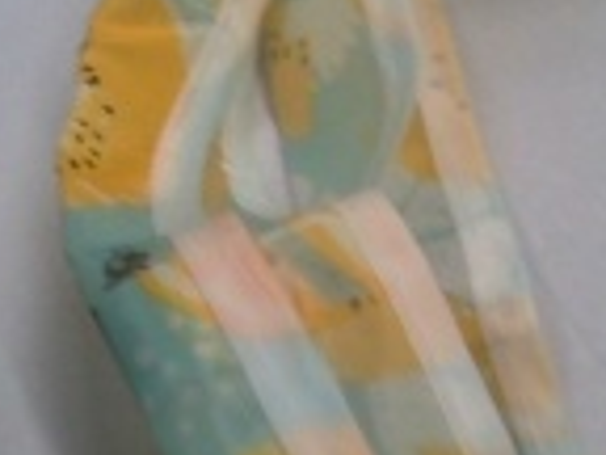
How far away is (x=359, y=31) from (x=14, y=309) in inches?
2.71

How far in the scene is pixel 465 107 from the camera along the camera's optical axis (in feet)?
0.500

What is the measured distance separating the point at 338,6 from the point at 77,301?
0.203 ft

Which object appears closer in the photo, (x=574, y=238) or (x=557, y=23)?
(x=574, y=238)

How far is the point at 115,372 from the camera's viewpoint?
0.426 feet

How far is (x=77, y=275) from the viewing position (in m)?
0.102

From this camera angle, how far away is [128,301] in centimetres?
9.5

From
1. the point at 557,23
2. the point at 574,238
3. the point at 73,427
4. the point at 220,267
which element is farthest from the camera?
the point at 557,23

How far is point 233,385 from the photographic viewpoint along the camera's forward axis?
9.0 centimetres

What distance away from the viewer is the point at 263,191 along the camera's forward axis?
14.2 cm

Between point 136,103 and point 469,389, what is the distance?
6.3 centimetres

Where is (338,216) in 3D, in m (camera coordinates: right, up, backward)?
(0.004, 0.001, -0.108)

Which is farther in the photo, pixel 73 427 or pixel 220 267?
pixel 73 427

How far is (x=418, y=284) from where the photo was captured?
0.347 ft

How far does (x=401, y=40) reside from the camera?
15.1 centimetres

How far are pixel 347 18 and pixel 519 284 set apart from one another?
0.051 meters

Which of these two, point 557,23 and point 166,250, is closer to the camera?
point 166,250

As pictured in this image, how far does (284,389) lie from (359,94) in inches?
2.71

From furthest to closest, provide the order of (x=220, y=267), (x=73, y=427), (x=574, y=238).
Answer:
(x=574, y=238) → (x=73, y=427) → (x=220, y=267)

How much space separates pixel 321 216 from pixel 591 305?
0.173ft

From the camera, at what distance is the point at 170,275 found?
96mm

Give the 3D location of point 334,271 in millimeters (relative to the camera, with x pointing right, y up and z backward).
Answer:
(3, -5, -103)

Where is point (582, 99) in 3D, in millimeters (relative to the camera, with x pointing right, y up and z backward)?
(46, 21, -160)
